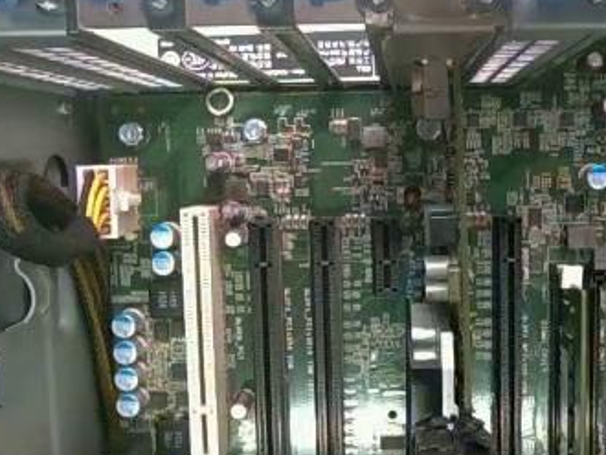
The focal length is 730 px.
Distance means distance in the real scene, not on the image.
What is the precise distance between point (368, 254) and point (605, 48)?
0.104 m

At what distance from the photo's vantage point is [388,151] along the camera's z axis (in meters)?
0.242

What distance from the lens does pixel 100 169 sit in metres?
0.233

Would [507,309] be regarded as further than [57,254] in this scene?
Yes

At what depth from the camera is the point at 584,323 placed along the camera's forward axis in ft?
0.771

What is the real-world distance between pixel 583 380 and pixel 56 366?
0.172m

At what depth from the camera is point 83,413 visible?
0.832ft

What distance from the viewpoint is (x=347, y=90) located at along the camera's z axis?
24.2cm

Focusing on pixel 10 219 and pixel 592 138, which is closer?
pixel 10 219

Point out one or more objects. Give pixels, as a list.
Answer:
- gpu (439, 329)

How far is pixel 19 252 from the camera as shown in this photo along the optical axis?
19.7 centimetres

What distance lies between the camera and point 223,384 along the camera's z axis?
0.252 meters

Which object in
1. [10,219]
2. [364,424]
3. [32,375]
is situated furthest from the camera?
[364,424]

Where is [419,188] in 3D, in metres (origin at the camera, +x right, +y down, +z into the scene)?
(0.039, -0.013, 0.242)

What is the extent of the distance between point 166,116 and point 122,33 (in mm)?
102

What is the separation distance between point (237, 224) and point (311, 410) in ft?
0.225

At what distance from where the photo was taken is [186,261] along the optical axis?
0.241m

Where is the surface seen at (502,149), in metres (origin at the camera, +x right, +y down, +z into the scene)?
(0.067, -0.026, 0.237)
